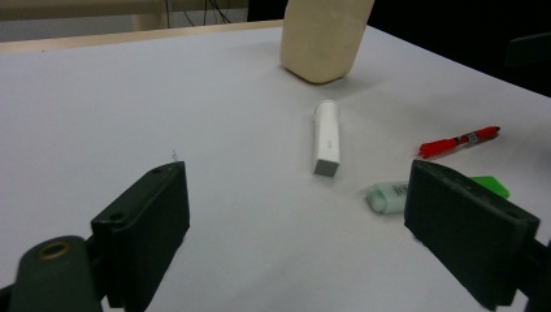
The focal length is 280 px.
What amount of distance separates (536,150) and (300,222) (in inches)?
12.45

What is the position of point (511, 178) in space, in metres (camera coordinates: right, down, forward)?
(0.233, 0.022, 0.277)

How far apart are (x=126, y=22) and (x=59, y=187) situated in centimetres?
227.6

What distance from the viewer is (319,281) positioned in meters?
0.168

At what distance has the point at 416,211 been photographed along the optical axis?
89 millimetres

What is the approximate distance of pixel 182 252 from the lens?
169 millimetres

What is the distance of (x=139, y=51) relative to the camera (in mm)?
372

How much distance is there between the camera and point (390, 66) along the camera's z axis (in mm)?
461

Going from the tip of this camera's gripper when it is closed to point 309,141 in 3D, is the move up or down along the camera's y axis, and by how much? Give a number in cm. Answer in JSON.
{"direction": "up", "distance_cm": 2.2}

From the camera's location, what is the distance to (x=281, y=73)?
1.259 feet

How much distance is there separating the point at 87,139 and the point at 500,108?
50.6 cm

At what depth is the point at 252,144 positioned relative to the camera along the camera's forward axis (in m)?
0.258

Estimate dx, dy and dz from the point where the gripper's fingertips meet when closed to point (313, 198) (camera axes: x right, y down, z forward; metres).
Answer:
(0.020, 0.025, 0.105)

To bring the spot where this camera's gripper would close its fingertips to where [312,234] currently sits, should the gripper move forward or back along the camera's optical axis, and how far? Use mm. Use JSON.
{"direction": "forward", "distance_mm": 79}

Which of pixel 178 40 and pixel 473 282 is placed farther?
pixel 178 40

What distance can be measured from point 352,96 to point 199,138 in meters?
0.208

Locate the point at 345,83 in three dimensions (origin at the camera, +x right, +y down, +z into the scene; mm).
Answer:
(96, -100, 388)

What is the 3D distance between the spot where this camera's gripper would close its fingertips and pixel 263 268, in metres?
0.083

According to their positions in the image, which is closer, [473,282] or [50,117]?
[473,282]

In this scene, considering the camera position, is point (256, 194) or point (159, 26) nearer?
point (256, 194)

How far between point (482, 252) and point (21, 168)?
0.868ft

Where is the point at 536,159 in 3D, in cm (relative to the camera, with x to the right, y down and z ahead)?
(28.8, 0.3, 30.9)

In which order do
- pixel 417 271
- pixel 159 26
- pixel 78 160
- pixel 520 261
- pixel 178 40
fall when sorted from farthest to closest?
pixel 159 26, pixel 178 40, pixel 78 160, pixel 417 271, pixel 520 261

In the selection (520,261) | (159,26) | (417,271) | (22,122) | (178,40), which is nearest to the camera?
(520,261)

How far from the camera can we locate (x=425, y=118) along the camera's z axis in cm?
34.3

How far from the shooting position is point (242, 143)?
256mm
